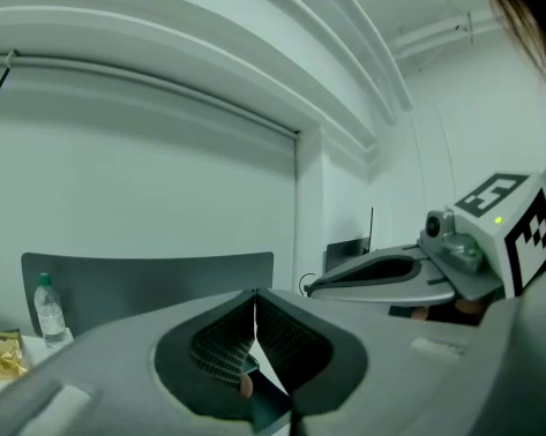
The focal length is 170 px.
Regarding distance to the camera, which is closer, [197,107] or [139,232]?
[139,232]

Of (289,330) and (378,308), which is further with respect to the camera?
(378,308)

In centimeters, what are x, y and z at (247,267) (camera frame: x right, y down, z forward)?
(-9.1, 18.0, 62.2)

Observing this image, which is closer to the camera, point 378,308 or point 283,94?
point 378,308

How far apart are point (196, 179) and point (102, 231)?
18.29 inches

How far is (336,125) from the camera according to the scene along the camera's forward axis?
1297mm

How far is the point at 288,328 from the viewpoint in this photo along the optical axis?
0.077 m

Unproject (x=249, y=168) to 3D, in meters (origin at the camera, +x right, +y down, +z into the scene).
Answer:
(-0.131, -0.282, 0.965)

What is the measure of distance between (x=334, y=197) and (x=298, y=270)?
1.904 feet

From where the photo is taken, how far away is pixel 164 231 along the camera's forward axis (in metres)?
0.665

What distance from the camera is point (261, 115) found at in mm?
1002

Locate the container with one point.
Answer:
[267,411]

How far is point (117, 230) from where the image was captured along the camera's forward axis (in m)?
0.537

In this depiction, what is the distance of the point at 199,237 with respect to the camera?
771 millimetres

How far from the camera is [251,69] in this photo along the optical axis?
0.718 m

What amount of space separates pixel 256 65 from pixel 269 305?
3.712ft

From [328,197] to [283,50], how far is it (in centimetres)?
94.4

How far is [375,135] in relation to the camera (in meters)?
1.767
